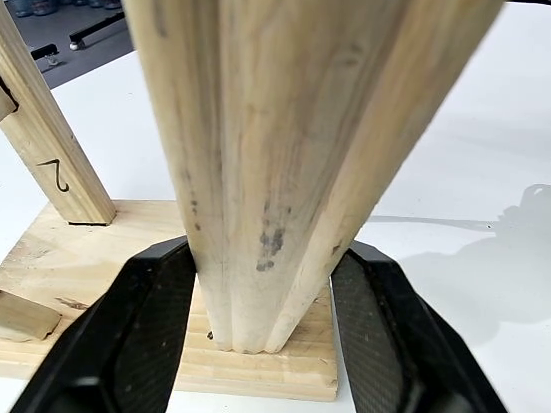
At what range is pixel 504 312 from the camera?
202 millimetres

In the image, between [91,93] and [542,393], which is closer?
[542,393]

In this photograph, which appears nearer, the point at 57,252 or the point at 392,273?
the point at 392,273

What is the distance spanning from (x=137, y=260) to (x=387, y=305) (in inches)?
2.25

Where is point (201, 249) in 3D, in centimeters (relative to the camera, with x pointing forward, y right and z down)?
(7.7, -1.9, 1.1)

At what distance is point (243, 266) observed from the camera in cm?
7.7

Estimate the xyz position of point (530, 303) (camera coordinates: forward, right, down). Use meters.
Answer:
(0.206, 0.173, 0.066)

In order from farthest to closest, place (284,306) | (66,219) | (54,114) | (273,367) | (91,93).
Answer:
(91,93) > (66,219) > (54,114) > (273,367) > (284,306)

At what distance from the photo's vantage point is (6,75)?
0.483ft

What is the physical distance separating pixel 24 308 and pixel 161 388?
12.1 centimetres

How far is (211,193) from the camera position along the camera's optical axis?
0.06m

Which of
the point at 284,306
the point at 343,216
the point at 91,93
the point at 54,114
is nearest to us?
the point at 343,216

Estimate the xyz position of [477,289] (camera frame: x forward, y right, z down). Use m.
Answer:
(0.214, 0.142, 0.058)

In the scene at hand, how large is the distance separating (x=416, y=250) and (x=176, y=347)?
8.26 inches

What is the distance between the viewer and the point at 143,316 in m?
0.06

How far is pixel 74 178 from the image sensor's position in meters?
0.19

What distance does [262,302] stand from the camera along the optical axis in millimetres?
94

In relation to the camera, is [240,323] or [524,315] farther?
[524,315]

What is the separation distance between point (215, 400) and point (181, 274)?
12.2 cm

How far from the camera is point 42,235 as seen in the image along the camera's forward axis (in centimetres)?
21.0

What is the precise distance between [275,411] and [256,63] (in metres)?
0.17

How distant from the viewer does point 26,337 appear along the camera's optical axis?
0.15 metres

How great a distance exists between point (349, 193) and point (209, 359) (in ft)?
0.39
